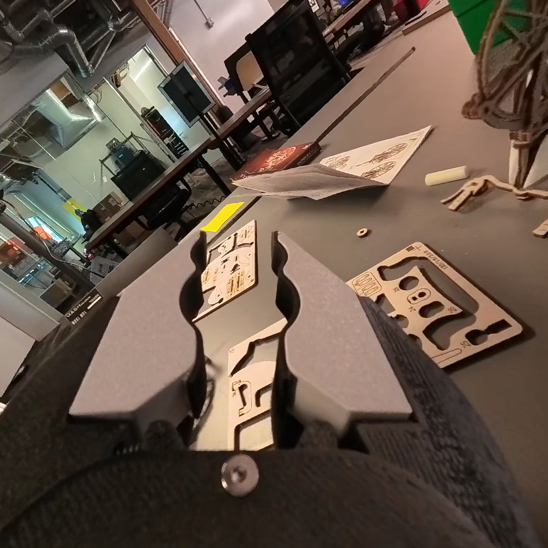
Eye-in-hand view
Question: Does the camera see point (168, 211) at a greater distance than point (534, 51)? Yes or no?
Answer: Yes

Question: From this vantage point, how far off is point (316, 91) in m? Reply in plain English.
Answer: About 2.06 meters.

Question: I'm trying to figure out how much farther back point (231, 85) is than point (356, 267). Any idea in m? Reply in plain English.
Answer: Around 3.86 meters, I think.

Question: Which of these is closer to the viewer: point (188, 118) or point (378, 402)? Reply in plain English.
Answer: Point (378, 402) is closer to the camera.

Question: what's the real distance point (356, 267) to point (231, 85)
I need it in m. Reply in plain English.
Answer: Close to 4.71 meters.

